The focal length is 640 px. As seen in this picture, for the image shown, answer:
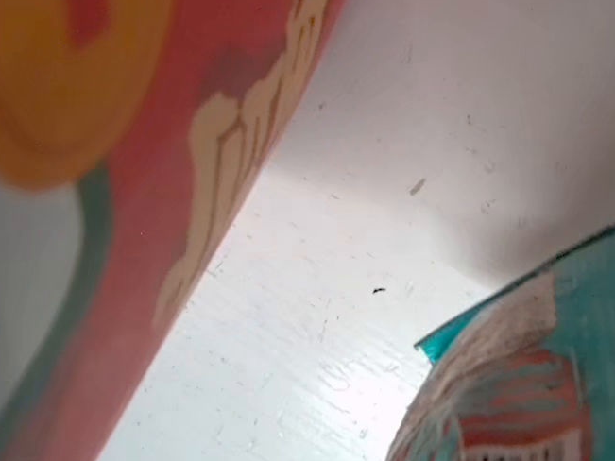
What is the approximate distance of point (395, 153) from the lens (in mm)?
247

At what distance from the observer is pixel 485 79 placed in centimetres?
22.5

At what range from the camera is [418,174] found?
0.242m

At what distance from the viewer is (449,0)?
0.229m

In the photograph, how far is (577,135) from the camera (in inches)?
8.21

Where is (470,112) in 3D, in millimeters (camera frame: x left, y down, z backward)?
(-61, -41, -229)

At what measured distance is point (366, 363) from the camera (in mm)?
262

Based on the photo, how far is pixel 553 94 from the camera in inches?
8.33

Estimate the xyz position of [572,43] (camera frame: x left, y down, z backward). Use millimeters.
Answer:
(-93, -62, -206)

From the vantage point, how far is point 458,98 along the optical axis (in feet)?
0.756

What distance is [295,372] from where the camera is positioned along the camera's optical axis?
279 mm
